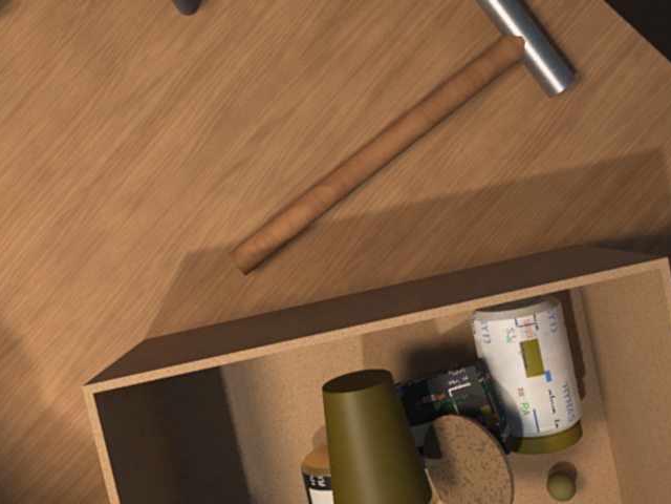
The distance of the hammer located at (415, 126) from the coaster located at (467, 462) is about 27.8 cm.
The jar located at (531, 372) lies at a distance from the point at (597, 365) of about 10.6 cm.
The distance from the point at (456, 125) to the ball located at (561, 486) is 33.2 cm.
